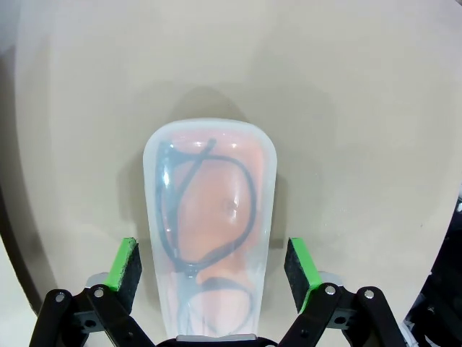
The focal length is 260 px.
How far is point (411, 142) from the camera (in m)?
0.143
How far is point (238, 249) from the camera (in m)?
0.137
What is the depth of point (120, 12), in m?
0.111
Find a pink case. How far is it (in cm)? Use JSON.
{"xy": [210, 217], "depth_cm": 13.1}
